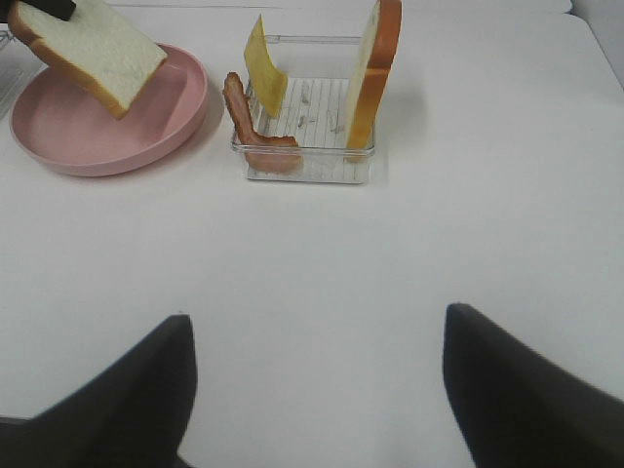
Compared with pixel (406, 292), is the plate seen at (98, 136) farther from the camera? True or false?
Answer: true
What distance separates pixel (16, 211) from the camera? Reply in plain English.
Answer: Somewhere near 46.3 cm.
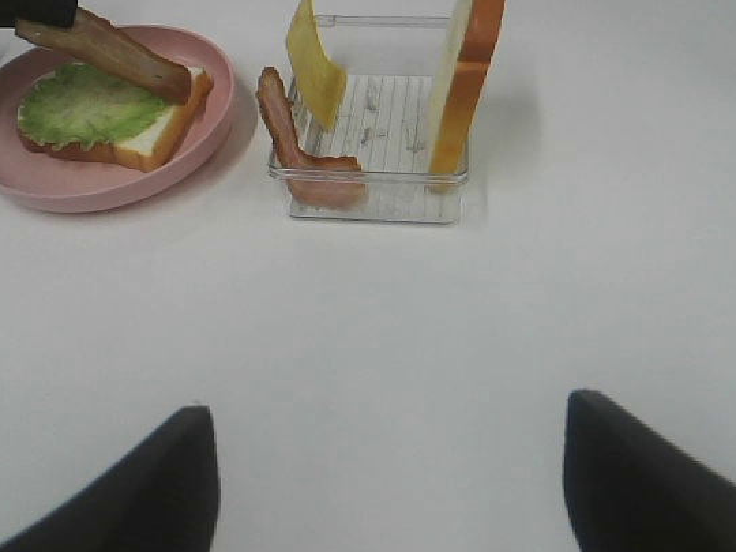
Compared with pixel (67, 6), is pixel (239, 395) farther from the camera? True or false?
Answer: false
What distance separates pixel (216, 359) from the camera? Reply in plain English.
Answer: Somewhere near 41.1 cm.
